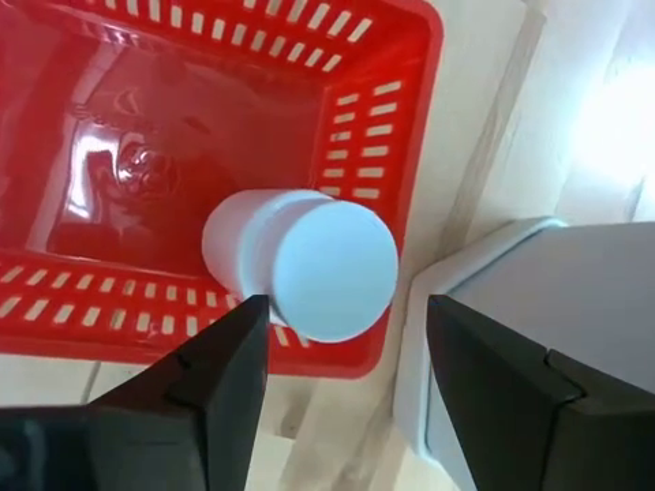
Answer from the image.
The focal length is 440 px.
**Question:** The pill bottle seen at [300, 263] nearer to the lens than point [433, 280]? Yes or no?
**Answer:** yes

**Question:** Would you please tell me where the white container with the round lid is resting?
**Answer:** The white container is in the red basket.

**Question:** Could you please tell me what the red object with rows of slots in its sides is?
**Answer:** A plastic basket

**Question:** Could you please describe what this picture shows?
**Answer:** A robot's or hand-held gripper's two black fingers are open above a light wooden surface, with a white round-capped container in a red plastic basket and a pale grey-and-white object to the right.

